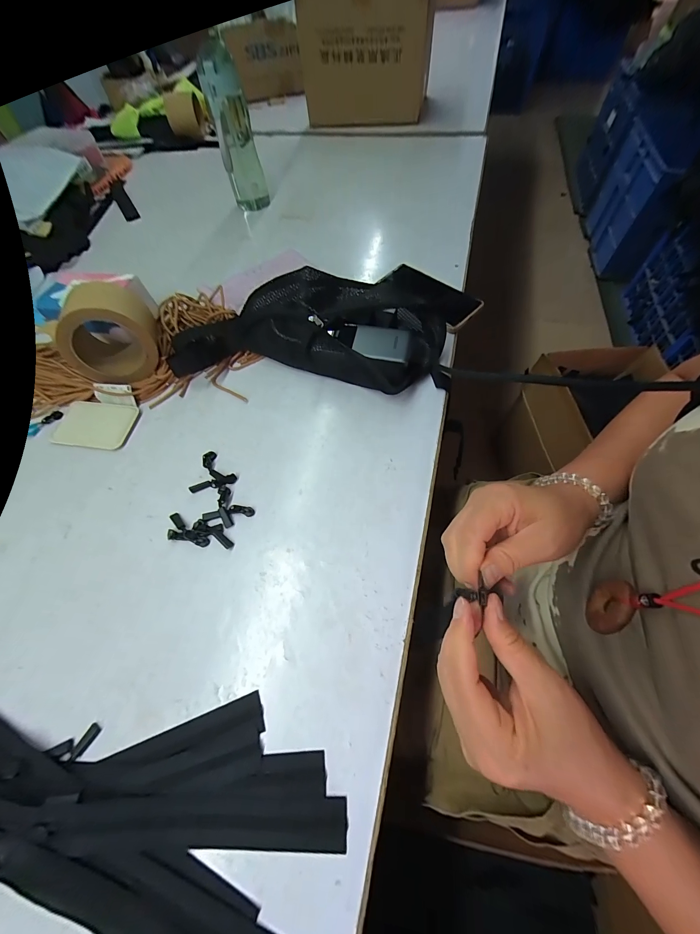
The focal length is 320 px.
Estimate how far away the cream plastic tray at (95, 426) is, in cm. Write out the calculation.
Endpoints: (59, 422), (133, 429)
Real span ≈ 10.0 cm
Apparent span = √((133 − 59)² + (429 − 422)²) = 74 px
Distance from the camera = focal length × real span / apparent span = 320 × 10.0 / 74 = 43.2 cm
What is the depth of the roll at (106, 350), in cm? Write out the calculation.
Endpoints: (54, 332), (157, 332)
Real span ≈ 13.9 cm
Apparent span = 157 − 54 = 103 px
Distance from the camera = focal length × real span / apparent span = 320 × 13.9 / 103 = 43.2 cm
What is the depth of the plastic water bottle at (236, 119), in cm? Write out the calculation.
Endpoints: (209, 32), (261, 210)
Real span ≈ 34.1 cm
Apparent span = √((261 − 209)² + (210 − 32)²) = 185 px
Distance from the camera = focal length × real span / apparent span = 320 × 34.1 / 185 = 59.0 cm
